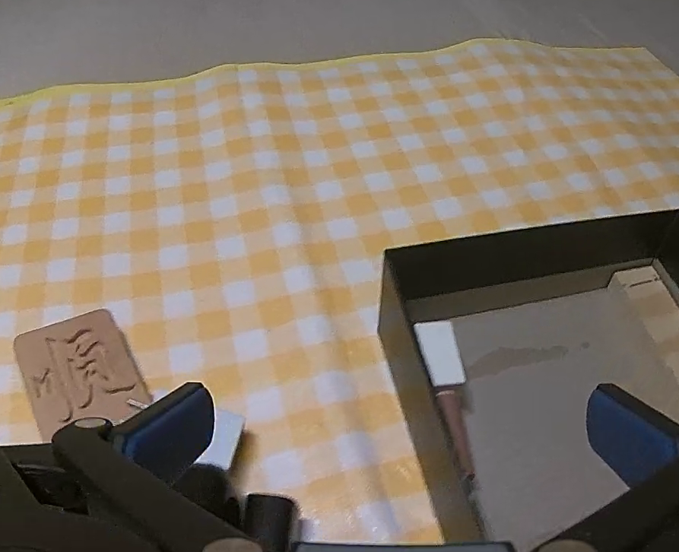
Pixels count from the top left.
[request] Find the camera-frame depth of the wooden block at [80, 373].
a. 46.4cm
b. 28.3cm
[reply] b. 28.3cm
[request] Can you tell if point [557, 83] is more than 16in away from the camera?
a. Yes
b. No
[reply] a. Yes
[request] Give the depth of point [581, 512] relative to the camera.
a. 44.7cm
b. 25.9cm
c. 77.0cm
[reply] b. 25.9cm
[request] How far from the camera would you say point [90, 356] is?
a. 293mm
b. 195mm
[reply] a. 293mm
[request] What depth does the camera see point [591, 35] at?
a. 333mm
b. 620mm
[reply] b. 620mm
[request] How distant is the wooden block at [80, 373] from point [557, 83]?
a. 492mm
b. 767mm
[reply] a. 492mm
